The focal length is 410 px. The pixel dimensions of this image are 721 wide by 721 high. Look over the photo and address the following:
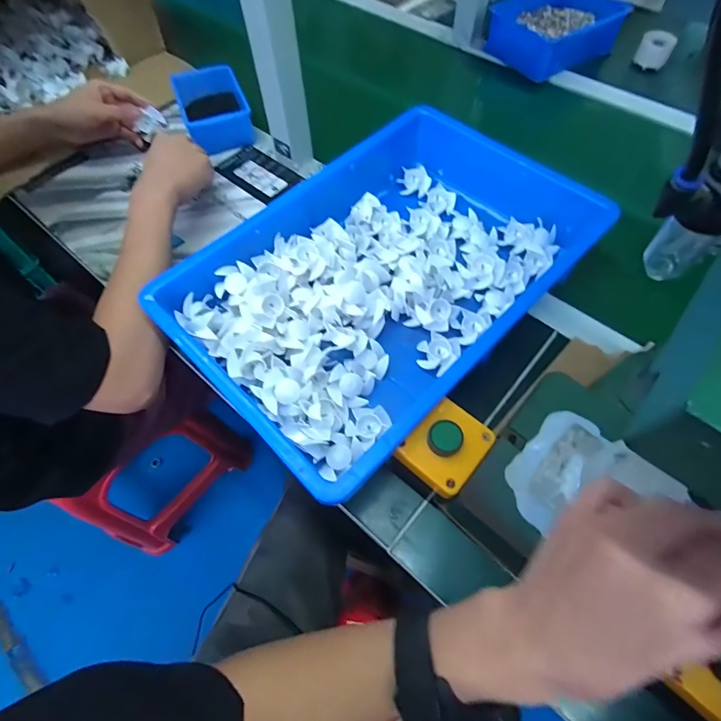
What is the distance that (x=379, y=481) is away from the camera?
39.4 centimetres

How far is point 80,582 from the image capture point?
1.06 meters

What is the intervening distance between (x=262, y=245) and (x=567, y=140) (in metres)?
0.77

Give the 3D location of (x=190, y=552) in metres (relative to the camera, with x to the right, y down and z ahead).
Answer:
(-0.459, 0.520, 1.121)

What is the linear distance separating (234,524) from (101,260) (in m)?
0.83

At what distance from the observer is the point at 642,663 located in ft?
0.64

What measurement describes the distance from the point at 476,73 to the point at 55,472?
1034 mm

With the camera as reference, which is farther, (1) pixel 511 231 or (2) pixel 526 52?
(2) pixel 526 52

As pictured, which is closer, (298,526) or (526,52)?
(298,526)

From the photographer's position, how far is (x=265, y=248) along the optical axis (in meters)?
0.48

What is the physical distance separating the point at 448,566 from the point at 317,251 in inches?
13.08

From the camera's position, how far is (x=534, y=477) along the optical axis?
1.077 feet

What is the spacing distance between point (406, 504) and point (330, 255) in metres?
0.27

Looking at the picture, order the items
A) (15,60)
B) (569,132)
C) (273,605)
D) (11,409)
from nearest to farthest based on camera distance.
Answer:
(11,409), (273,605), (15,60), (569,132)

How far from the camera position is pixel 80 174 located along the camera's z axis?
625 millimetres

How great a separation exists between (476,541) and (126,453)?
59.2cm

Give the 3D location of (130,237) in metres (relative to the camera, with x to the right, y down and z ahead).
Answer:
(-0.251, -0.135, 0.453)

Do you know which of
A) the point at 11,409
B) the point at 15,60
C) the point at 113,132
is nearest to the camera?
the point at 11,409

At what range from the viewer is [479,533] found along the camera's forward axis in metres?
0.36

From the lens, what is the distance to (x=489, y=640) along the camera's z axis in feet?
0.78

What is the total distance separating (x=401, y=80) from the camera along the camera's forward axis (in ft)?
3.98

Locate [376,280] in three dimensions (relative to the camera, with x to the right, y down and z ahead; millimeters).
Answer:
(18, -91, 472)

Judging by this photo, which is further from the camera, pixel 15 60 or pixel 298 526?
pixel 15 60
